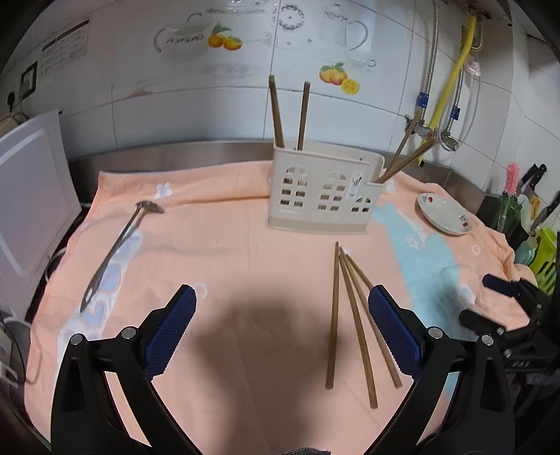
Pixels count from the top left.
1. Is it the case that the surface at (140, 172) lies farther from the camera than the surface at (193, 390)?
yes
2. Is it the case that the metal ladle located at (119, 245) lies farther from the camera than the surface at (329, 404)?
yes
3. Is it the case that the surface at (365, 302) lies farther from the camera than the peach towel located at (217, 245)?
no
